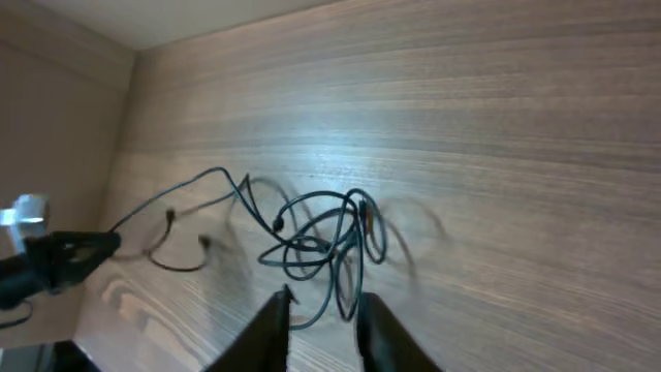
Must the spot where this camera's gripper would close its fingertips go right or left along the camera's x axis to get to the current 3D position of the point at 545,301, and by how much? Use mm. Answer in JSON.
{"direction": "right", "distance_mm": 209}

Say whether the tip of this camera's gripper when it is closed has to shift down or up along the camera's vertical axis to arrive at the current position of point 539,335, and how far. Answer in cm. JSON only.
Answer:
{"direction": "down", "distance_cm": 10.7}

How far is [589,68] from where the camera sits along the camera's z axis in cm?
32.4

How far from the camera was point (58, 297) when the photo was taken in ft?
2.739

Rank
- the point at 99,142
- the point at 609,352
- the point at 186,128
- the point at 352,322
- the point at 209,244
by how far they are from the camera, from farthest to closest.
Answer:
the point at 99,142 > the point at 186,128 > the point at 209,244 > the point at 352,322 > the point at 609,352

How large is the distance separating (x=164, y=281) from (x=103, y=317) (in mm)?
273

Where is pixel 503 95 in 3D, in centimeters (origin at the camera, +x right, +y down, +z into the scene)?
(19.4, -9.9, 36.5)

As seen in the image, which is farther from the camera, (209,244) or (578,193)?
(209,244)

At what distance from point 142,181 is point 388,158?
2.074ft

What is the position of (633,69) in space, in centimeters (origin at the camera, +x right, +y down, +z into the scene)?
(28.2, -10.6, 30.5)

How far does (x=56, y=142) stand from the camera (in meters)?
0.803

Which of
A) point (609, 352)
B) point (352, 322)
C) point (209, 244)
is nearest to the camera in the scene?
point (609, 352)

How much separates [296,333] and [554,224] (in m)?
0.348

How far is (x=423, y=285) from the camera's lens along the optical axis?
1.257 feet

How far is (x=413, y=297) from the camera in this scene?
388mm

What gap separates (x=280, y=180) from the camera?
536 millimetres

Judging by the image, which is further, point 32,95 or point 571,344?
point 32,95

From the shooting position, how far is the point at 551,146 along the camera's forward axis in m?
0.333

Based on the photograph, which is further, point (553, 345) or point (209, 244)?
point (209, 244)

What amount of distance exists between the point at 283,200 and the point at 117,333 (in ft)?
1.838

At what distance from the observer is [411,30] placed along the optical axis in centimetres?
44.2

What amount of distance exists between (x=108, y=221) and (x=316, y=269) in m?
0.673

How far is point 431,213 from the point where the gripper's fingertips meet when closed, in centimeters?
32.1

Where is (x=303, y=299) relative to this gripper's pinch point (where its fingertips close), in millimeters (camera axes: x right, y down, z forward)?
(-34, 127, 381)

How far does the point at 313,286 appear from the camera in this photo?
46.9 centimetres

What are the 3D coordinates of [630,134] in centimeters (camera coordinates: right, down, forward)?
(27.4, -4.6, 30.0)

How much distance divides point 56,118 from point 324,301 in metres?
0.803
